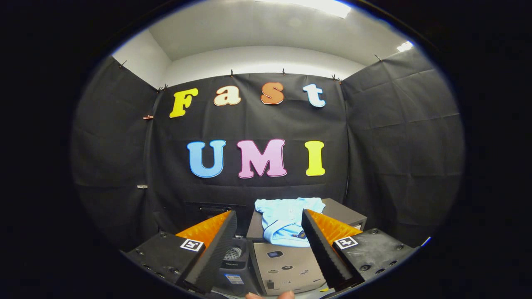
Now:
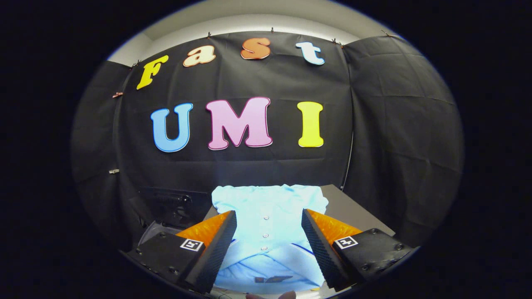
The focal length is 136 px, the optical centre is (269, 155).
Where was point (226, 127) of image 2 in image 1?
[252, 161]
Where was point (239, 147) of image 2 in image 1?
[262, 176]
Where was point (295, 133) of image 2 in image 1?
[303, 166]
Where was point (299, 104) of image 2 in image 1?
[306, 144]
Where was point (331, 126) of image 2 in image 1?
[331, 158]
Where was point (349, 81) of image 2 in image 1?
[345, 118]
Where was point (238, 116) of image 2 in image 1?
[262, 153]
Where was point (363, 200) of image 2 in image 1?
[360, 214]
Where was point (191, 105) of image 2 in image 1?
[224, 142]
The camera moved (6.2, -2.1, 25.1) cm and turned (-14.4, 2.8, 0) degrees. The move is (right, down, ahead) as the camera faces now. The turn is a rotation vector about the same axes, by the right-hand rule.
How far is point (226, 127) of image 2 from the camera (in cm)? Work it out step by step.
In image 1: (252, 161)
Lens distortion: too large to triangulate
Depth: about 68.5 cm
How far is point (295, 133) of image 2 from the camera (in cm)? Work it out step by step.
In image 1: (303, 166)
Lens distortion: small
Corrected for the turn = (303, 166) rotated by (14.4, -2.8, 0) degrees = (296, 132)
Parallax in x = 296 - 295 = 1 px, too small to triangulate
Depth: about 72.5 cm
